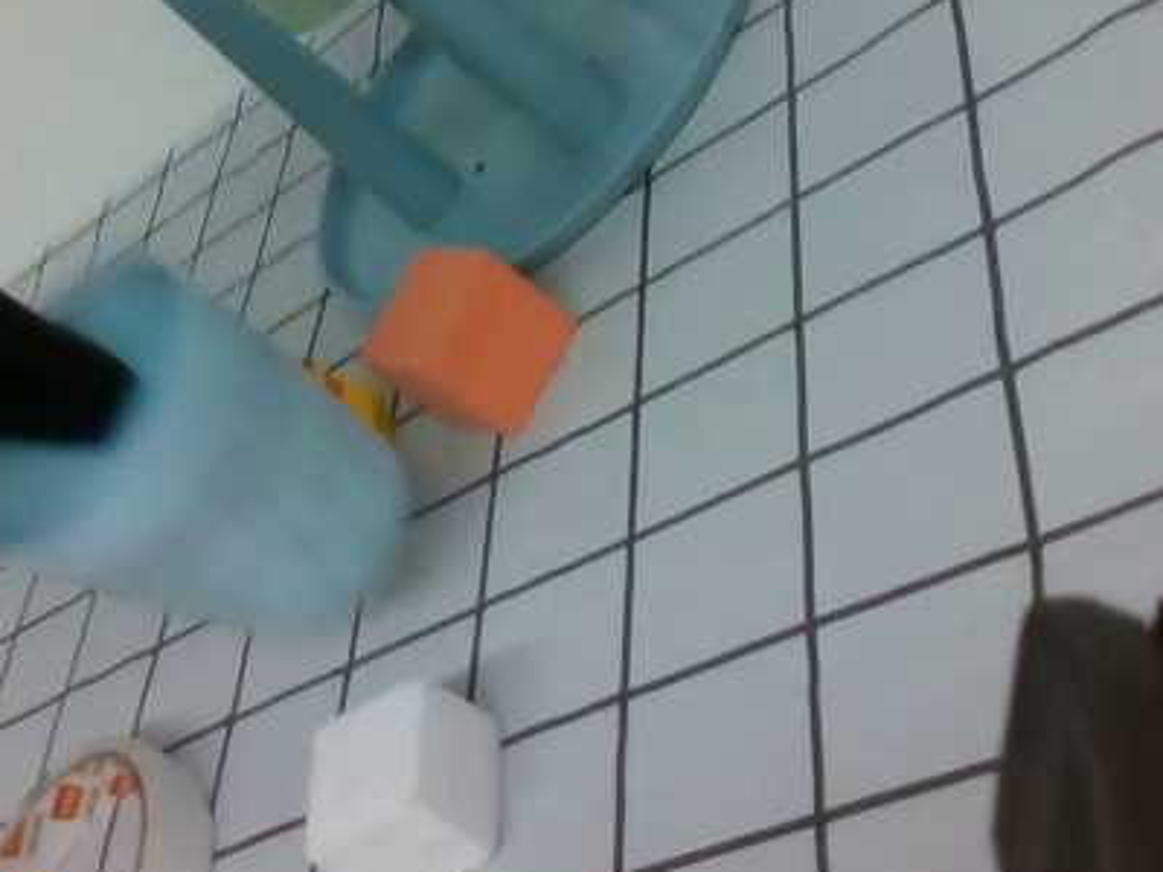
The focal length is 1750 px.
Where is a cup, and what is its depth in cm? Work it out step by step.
Location: (213, 457)
Edge pixels: (125, 594), (278, 350)
Size in pixels = sqrt((278 - 125)^2 + (594 - 350)^2) = 288 px
Physical size: about 5.9 cm
Distance = focal length * physical size / size in pixels = 1750 * 5.9 / 288 = 35.9 cm
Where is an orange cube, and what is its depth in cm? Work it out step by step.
Location: (469, 344)
Edge pixels: (394, 294), (548, 382)
Size in pixels = sqrt((548 - 394)^2 + (382 - 294)^2) = 177 px
Physical size: about 4.4 cm
Distance = focal length * physical size / size in pixels = 1750 * 4.4 / 177 = 43.5 cm
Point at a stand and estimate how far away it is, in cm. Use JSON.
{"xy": [661, 1], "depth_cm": 48.3}
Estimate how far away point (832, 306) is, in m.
0.369
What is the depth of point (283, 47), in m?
0.478
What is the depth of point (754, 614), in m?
0.336
